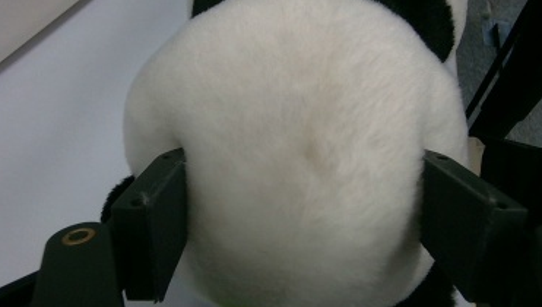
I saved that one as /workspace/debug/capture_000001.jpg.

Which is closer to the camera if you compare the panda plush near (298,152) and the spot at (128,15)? The panda plush near (298,152) is closest.
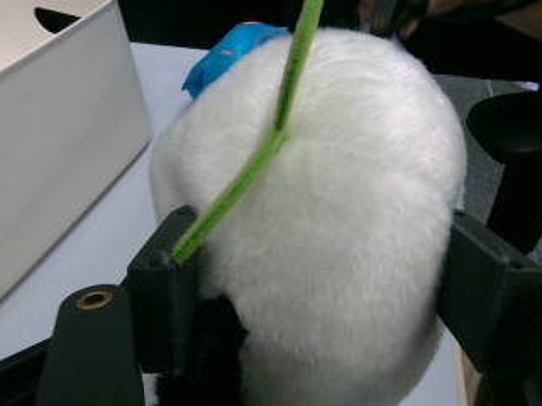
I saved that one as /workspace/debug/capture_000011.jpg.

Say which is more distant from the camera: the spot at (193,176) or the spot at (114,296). Looks like the spot at (193,176).
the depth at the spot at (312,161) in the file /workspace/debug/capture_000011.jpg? Looks like 8.2 centimeters.
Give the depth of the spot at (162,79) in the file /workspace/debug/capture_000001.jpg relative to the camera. It's roughly 9.4 centimeters from the lens.
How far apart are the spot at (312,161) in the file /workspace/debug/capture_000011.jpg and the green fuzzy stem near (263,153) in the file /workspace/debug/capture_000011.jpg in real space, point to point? About 1.1 centimeters.
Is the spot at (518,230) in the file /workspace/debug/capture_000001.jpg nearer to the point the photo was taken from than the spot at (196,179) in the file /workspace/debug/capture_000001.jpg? Yep.
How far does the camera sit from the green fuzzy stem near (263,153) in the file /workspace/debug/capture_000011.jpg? Looks like 8.4 centimeters.
